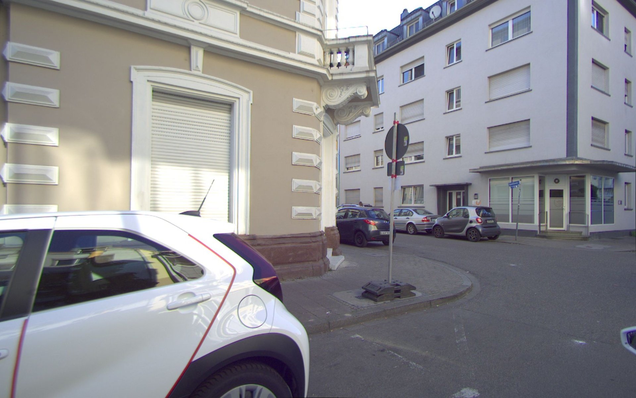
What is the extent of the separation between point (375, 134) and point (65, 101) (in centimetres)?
2232

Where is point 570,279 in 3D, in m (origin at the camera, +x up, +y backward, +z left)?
(-1.57, -6.85, -5.25)

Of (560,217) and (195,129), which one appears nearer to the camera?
(195,129)

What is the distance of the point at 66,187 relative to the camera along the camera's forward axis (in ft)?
15.6

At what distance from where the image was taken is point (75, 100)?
4828 mm

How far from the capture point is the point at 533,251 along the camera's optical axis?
10.5 m

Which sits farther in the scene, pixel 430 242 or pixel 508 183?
pixel 508 183

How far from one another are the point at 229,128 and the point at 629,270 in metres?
9.50

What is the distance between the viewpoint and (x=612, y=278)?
22.4 ft

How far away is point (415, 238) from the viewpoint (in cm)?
1395

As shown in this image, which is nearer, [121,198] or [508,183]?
[121,198]

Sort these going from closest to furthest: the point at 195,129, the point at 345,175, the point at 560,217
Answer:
the point at 195,129 → the point at 560,217 → the point at 345,175

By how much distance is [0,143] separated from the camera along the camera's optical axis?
14.7ft

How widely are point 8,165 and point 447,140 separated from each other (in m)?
21.3

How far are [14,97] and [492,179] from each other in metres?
19.0

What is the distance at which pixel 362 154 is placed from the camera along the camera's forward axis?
26.6 meters

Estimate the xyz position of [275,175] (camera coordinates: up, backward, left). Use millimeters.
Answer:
(504, -6560, 911)

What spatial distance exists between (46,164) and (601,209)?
863 inches

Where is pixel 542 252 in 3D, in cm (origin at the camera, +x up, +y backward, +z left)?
(-153, -1025, -697)

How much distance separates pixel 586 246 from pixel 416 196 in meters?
10.7

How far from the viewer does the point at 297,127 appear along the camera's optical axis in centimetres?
674

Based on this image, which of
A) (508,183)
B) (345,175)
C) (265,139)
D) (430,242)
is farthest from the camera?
(345,175)

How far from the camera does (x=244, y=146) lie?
20.4 ft
